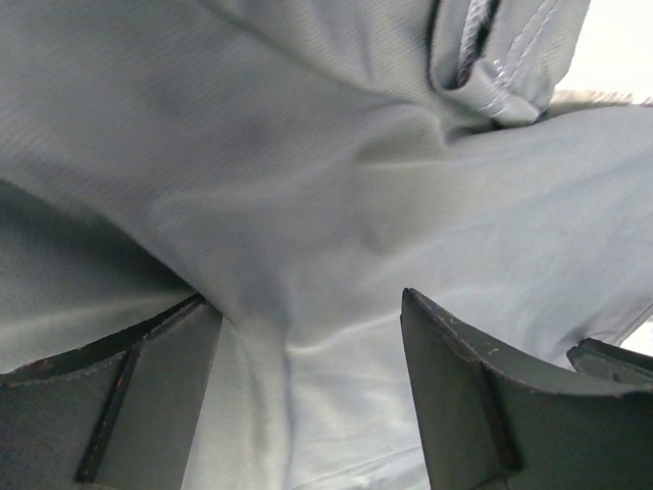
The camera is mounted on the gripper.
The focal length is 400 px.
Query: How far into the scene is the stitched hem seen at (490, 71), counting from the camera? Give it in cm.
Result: 13.9 cm
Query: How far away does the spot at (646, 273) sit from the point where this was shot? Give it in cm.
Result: 33.4 cm
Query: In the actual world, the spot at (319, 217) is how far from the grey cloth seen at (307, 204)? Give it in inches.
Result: 0.4 in
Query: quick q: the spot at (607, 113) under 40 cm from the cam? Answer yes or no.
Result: yes
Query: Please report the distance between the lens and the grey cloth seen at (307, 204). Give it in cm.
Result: 14.2 cm
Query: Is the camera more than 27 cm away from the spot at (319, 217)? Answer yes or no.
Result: no
